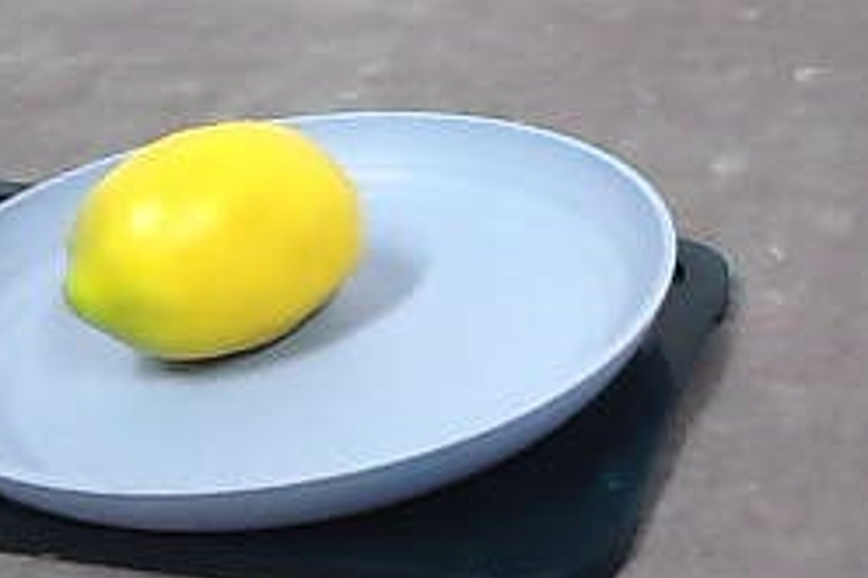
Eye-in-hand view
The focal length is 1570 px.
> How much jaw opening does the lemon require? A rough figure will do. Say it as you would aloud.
Seven centimetres.
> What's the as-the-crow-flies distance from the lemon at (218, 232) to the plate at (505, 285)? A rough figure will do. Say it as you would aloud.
Eight centimetres.
